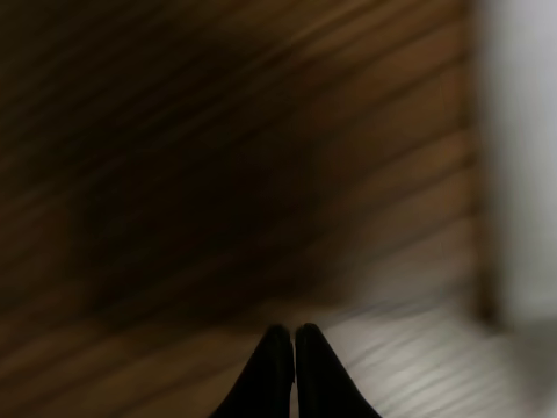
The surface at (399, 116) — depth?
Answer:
That's 110 mm.
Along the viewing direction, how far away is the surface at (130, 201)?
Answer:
Estimated at 115 mm.
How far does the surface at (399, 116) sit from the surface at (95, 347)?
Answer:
It's about 118 mm.
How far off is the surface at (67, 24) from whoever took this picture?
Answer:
It's about 110 mm away.
